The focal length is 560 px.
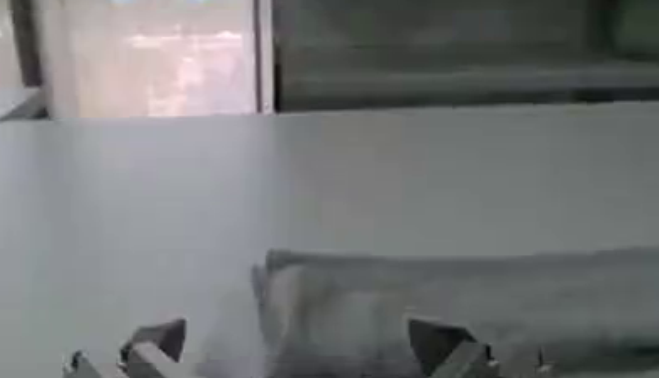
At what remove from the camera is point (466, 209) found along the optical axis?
38.7 cm

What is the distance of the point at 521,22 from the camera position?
1604 millimetres

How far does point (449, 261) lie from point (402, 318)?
0.064 meters

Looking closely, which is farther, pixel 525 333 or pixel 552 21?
pixel 552 21

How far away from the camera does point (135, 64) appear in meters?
1.661

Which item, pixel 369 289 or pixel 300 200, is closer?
pixel 369 289

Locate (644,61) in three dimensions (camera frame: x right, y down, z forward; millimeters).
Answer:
(737, -301, 1398)

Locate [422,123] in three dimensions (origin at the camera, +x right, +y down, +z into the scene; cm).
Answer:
(9.7, -7.0, 60.8)

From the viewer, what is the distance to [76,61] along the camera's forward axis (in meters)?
1.634

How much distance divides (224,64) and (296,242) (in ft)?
4.777

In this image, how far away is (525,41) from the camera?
63.81 inches

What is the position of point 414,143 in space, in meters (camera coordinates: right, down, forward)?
(0.078, -0.042, 0.534)

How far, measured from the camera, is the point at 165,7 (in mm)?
1615

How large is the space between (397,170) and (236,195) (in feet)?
0.452

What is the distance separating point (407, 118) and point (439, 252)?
319 millimetres

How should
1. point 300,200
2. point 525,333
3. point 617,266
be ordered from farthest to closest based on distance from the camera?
point 300,200
point 617,266
point 525,333

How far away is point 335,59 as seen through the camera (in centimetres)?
137.6

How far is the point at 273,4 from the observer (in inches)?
39.78

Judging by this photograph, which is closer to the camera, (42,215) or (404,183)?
(42,215)

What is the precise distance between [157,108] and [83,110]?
236 millimetres

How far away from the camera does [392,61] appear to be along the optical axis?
1357mm

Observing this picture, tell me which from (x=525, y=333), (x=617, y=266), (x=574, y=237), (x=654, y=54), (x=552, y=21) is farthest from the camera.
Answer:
(x=552, y=21)

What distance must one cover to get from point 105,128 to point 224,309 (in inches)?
14.69
